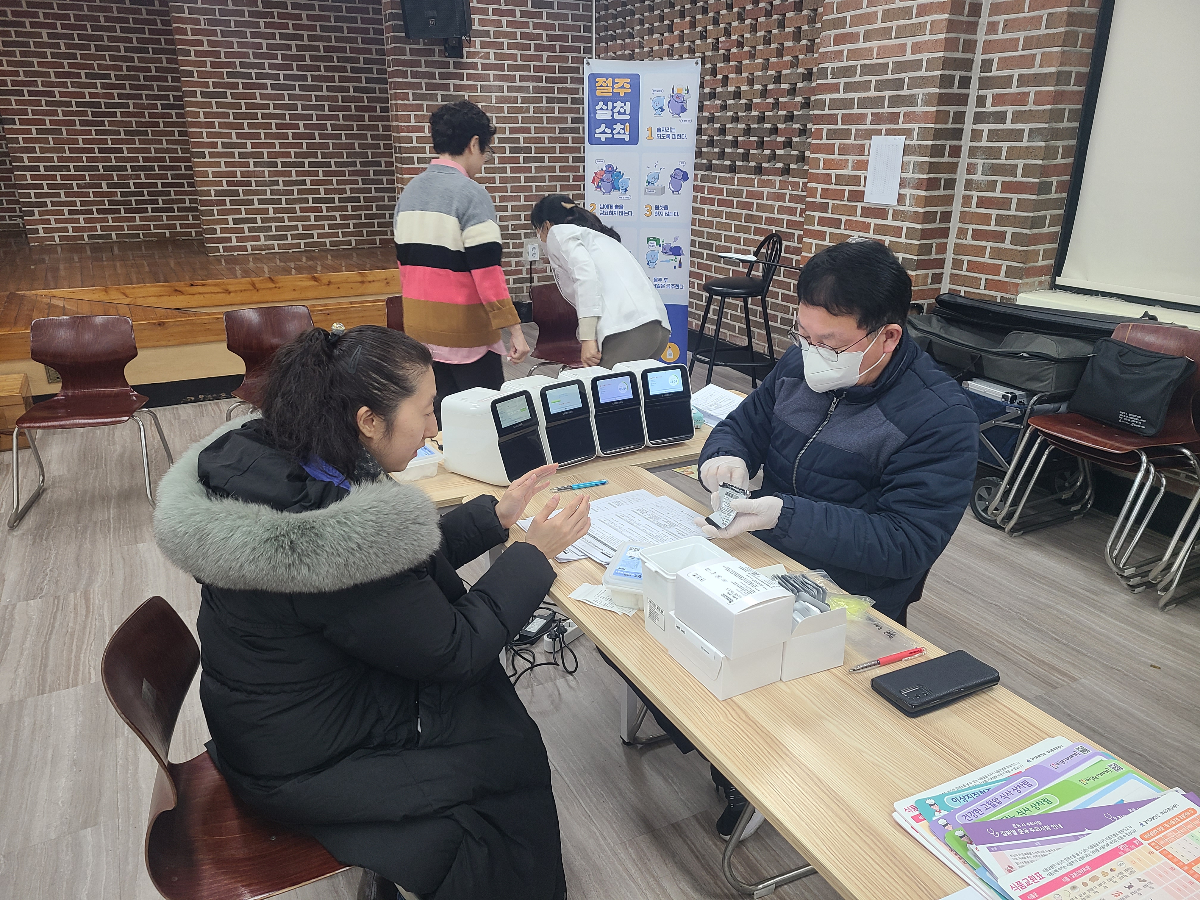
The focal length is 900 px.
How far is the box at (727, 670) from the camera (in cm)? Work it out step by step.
Edge pixels: (667, 648), (780, 679)
True size parallel to the image plane ≈ 17.0 cm
Size in pixels = √((780 − 667)² + (679 − 648)²) = 117 px
Distance = focal length × true size / size in pixels = 900 × 17.0 / 117 = 130.8 cm
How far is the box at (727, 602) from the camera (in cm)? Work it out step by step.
Edge pixels: (674, 608), (793, 608)
True size parallel to the image plane ≈ 16.9 cm
Size in pixels = 793 − 674 = 119 px
Distance = focal length × true size / size in pixels = 900 × 16.9 / 119 = 127.8 cm
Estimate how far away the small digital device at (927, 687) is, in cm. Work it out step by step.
Edge pixels: (887, 700), (992, 667)
True size parallel to the image plane ≈ 15.6 cm
Size in pixels = √((992 − 887)² + (700 − 667)²) = 110 px
Distance = focal length × true size / size in pixels = 900 × 15.6 / 110 = 127.6 cm
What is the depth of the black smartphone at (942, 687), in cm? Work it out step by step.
Edge pixels: (888, 701), (992, 667)
True size parallel to the image plane ≈ 15.5 cm
Size in pixels = √((992 − 888)² + (701 − 667)²) = 109 px
Distance = focal length × true size / size in pixels = 900 × 15.5 / 109 = 128.0 cm
